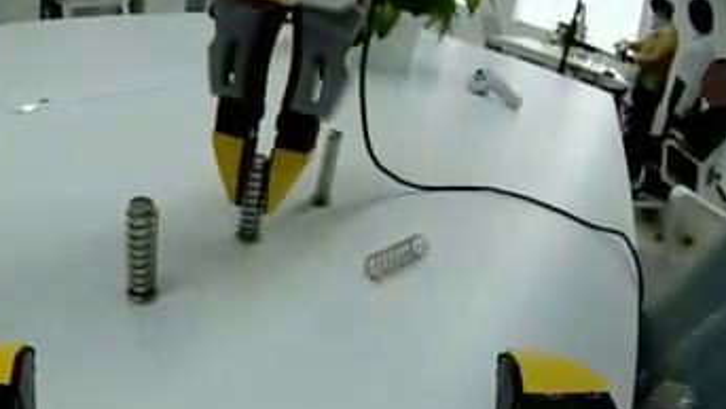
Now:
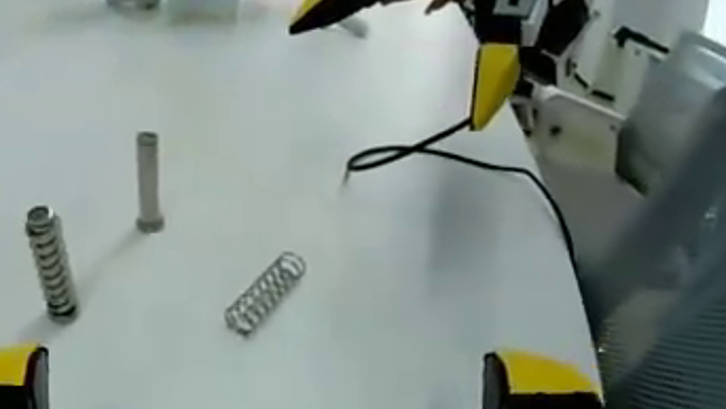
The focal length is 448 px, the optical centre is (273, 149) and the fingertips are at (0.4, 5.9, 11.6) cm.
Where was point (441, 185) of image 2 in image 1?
[549, 235]
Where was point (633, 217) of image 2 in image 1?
[695, 270]
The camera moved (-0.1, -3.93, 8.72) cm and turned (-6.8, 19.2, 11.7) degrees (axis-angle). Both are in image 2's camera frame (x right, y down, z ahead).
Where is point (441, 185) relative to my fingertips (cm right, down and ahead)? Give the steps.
Same point in image 1: (549, 235)
Lens distortion: too large to triangulate
Estimated depth ≈ 33.0 cm
Right of the camera ≈ 13.0 cm
Down from the camera ≈ 2.8 cm
From the fingertips = (right, down, depth) - fingertips = (13.0, 2.8, 33.0) - (0.4, 5.9, 11.6) = (12.6, -3.1, 21.4) cm
Between the fingers? no
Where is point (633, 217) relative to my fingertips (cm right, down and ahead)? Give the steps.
Same point in image 1: (695, 270)
Lens distortion: too large to triangulate
Estimated depth ≈ 22.0 cm
Right of the camera ≈ 23.6 cm
Down from the camera ≈ 4.4 cm
From the fingertips = (right, down, depth) - fingertips = (23.6, 4.4, 22.0) - (0.4, 5.9, 11.6) = (23.2, -1.5, 10.4) cm
Between the fingers? no
